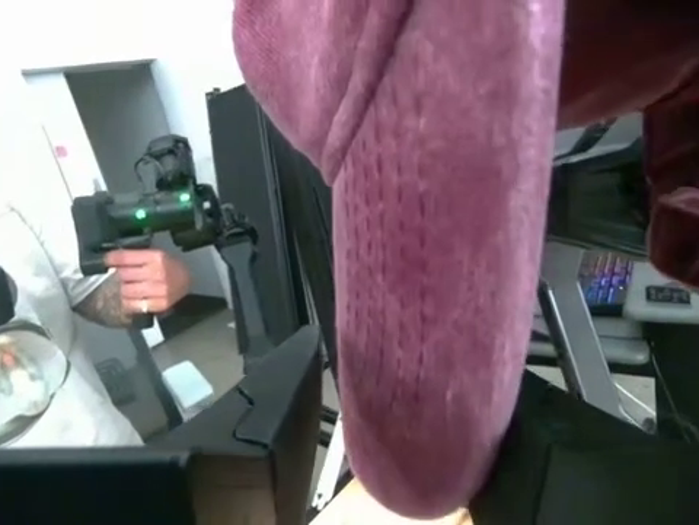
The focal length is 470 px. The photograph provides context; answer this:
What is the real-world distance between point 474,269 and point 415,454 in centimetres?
3.4

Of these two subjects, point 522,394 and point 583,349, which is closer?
point 522,394

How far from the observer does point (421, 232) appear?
0.068m

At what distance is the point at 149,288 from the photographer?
484mm

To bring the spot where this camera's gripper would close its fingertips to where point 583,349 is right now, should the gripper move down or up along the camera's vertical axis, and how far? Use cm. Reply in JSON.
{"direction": "down", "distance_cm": 8.1}

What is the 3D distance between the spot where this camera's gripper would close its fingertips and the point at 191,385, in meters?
1.391

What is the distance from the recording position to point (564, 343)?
1.793 ft

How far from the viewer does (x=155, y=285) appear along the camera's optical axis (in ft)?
1.588

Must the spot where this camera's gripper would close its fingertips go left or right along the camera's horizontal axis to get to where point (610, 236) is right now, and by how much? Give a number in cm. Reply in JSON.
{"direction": "right", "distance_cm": 10.1}

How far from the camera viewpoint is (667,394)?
2.782 feet

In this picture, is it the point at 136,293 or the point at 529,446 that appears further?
the point at 136,293

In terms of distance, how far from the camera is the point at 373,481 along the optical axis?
0.085m

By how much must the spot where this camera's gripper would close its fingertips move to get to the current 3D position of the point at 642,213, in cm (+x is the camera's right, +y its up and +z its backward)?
(11.4, 3.9, -8.8)

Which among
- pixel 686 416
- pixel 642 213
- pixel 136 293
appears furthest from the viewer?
pixel 686 416

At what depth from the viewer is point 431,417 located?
75 millimetres

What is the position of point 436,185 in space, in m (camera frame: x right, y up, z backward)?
(0.012, 0.010, -0.064)

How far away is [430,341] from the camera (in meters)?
0.073

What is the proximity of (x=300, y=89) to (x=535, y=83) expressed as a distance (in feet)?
0.117

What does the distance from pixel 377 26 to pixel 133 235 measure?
462 mm

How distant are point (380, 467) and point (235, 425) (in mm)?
32

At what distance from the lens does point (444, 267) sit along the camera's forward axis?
68mm

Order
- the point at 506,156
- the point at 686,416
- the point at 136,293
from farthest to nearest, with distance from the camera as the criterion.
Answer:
the point at 686,416, the point at 136,293, the point at 506,156

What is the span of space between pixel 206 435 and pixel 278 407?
11 mm

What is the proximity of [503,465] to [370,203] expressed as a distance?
0.145ft

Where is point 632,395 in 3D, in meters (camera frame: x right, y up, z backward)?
(0.533, -0.251, -0.897)

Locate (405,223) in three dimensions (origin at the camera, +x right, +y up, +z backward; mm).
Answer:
(8, 6, -68)

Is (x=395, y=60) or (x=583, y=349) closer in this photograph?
(x=395, y=60)
